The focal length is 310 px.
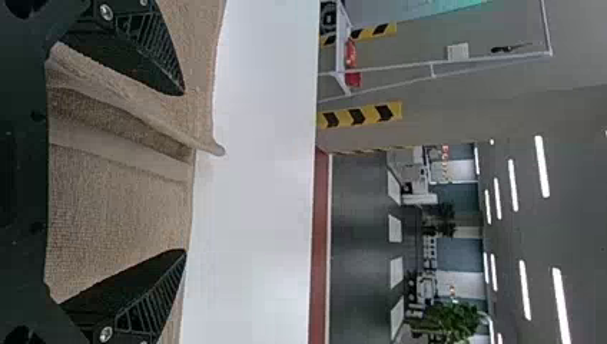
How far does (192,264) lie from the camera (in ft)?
0.927

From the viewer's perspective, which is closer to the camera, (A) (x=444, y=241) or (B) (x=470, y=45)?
(B) (x=470, y=45)

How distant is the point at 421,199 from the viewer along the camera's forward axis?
8517 millimetres

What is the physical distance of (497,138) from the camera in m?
2.433

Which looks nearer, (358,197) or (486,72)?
(486,72)

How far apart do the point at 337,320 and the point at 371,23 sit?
2811mm

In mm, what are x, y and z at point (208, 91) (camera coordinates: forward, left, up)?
(293, 94, 75)

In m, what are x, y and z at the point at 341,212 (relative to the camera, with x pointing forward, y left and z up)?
(3.536, -0.378, -0.478)

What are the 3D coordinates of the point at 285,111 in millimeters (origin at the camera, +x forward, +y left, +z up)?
(465, 34, 89)

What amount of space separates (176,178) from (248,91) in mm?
167

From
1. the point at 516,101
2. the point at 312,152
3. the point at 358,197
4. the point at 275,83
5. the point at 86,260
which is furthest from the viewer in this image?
the point at 358,197

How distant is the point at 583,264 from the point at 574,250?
0.296m

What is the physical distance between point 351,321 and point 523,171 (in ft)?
17.591

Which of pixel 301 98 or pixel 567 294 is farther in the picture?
pixel 567 294

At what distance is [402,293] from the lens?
294.44 inches

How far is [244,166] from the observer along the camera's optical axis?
0.365 m

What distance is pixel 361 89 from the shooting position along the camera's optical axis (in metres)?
2.125

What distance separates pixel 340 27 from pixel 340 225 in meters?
2.110

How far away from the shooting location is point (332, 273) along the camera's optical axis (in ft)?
10.390

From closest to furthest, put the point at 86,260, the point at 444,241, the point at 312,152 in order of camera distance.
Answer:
1. the point at 86,260
2. the point at 312,152
3. the point at 444,241

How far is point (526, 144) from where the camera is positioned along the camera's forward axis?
627.5 centimetres

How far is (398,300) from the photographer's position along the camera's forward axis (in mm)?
6833

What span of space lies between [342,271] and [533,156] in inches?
190.35
